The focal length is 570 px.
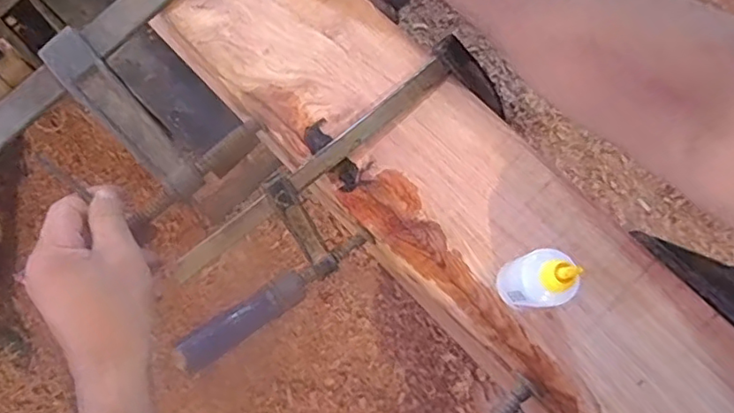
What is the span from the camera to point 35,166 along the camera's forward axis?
53.39 inches

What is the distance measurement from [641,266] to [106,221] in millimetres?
354

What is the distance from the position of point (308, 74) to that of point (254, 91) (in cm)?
4.1

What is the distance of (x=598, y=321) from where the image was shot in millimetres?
384

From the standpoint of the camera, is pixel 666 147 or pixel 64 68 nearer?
pixel 666 147

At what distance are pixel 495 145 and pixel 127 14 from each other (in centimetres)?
29.1

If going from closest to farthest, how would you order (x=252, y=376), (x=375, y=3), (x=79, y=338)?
(x=79, y=338) → (x=375, y=3) → (x=252, y=376)

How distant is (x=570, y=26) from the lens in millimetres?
346

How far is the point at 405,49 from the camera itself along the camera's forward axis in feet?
1.38

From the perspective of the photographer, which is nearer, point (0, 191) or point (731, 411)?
point (731, 411)

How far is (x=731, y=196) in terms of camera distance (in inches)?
12.43

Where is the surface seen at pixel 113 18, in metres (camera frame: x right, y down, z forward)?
(-0.195, -0.145, 0.416)

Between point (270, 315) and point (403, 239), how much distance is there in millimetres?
102

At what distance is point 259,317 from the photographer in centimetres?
36.6

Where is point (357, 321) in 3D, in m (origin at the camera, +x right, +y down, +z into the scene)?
(-0.029, 0.277, 1.386)

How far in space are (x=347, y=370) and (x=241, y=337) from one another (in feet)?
3.46

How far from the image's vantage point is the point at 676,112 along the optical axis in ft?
1.09

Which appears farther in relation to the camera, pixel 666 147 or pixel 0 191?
pixel 0 191

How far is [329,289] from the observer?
1.40 meters

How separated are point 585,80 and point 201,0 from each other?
278 millimetres

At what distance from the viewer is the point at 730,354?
0.39 meters

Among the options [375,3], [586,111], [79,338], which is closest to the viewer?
[79,338]

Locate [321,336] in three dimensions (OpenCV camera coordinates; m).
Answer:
(-0.114, 0.312, 1.375)
